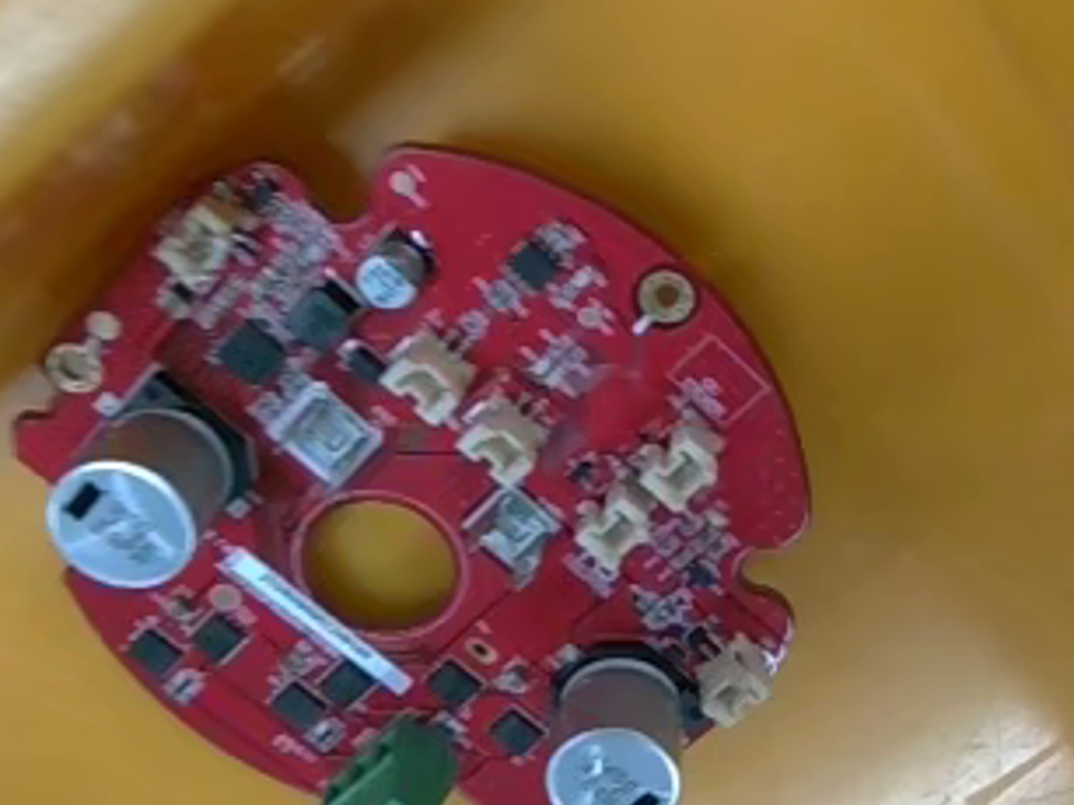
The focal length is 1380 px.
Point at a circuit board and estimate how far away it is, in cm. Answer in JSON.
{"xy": [578, 432], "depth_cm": 16.0}
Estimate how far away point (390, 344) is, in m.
0.155
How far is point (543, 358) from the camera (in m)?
0.156
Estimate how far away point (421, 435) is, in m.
0.160
